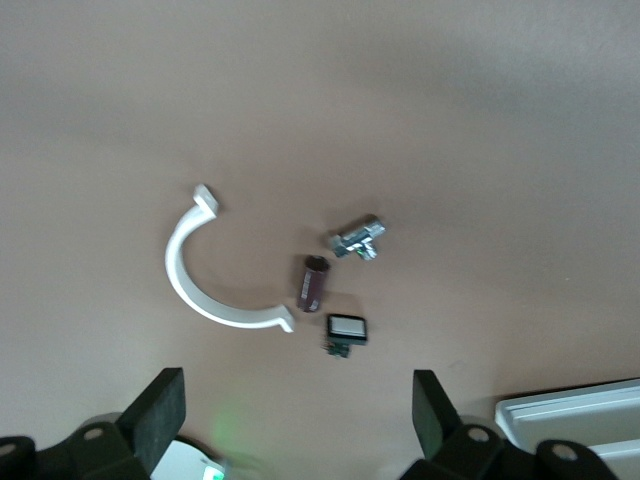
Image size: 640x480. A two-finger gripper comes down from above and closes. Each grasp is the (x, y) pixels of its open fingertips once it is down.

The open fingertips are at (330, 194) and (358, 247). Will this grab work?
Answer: No

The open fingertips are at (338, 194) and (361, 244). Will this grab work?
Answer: No

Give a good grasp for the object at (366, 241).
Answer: [[350, 219], [370, 261]]

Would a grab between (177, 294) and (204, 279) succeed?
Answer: Yes

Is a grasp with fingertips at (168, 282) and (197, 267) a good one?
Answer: Yes

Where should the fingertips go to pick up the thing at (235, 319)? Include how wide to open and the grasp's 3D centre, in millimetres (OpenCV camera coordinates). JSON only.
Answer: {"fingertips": [[172, 293], [208, 281]], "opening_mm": 48, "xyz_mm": [-154, 50, 448]}

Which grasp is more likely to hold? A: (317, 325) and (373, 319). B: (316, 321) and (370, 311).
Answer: A

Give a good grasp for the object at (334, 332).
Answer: [[318, 328], [372, 319]]

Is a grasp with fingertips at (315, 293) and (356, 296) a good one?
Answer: No

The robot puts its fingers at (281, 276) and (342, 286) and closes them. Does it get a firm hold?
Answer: Yes

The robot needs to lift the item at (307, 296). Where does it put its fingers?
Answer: [[291, 278], [332, 283]]

